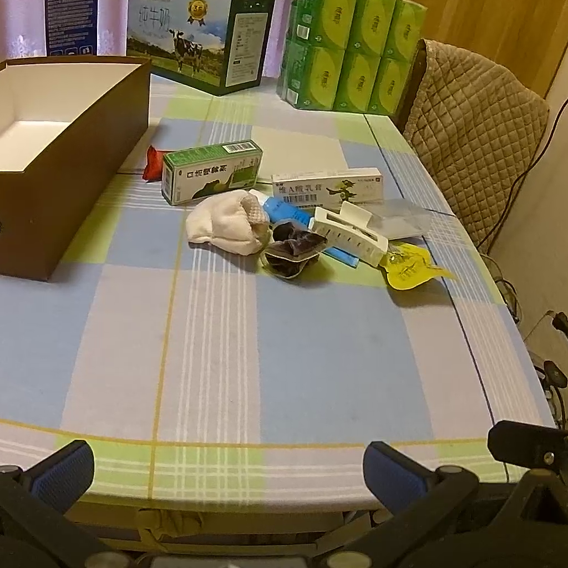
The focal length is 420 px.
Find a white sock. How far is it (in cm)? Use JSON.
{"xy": [226, 223], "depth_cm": 36.9}
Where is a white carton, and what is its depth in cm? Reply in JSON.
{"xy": [328, 187], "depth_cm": 43.3}
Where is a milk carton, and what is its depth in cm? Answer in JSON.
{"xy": [200, 36], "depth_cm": 58.9}
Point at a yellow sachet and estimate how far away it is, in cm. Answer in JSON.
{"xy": [409, 267], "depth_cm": 40.2}
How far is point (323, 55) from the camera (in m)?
0.585
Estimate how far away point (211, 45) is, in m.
0.591
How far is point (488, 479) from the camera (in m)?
0.286
